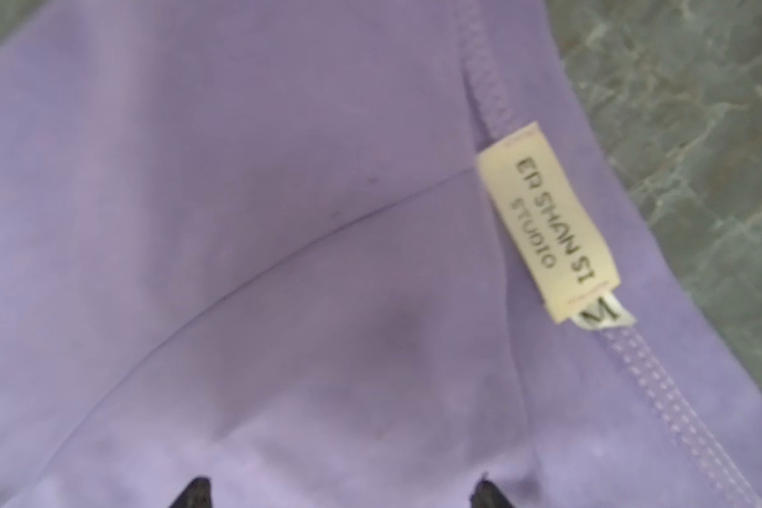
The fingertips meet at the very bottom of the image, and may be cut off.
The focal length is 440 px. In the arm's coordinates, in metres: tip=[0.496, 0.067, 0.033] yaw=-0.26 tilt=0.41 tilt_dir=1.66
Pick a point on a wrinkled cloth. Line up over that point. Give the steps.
Wrinkled cloth: at (172, 263)
Where the gripper would land: (349, 453)
Gap right in the picture ≈ -0.045 m
Gap up in the picture ≈ 0.046 m
Picture right, in the arm's axes = (cos(yaw), sin(yaw)) = (cos(-0.26), sin(-0.26)) = (0.966, -0.257)
Picture up, in the arm's axes = (-sin(yaw), cos(yaw)) = (0.257, 0.966)
Move = gap right × picture right + gap up × picture up = -0.045 × (0.966, -0.257) + 0.046 × (0.257, 0.966) = (-0.032, 0.056) m
Target = tip + move = (0.496, 0.067) + (-0.032, 0.056) = (0.464, 0.123) m
Distance to move = √((-0.032)² + 0.056²) = 0.064 m
Lined up to begin with (within 0.02 m)? 0.064 ≥ 0.02, so no
